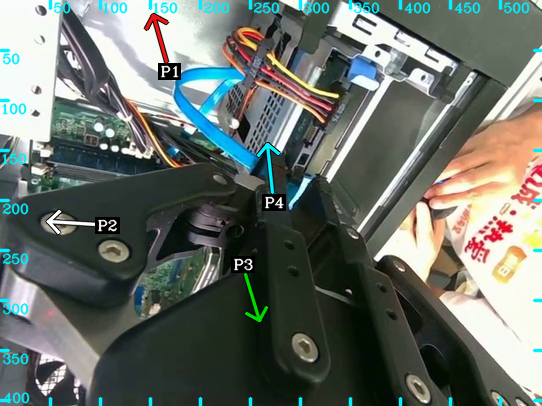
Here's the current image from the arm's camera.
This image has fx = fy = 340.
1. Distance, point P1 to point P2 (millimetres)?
About 256 mm
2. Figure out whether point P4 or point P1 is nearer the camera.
Point P4
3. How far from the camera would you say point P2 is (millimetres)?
About 65 mm
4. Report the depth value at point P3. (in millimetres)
About 71 mm
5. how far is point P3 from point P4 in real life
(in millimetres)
About 159 mm
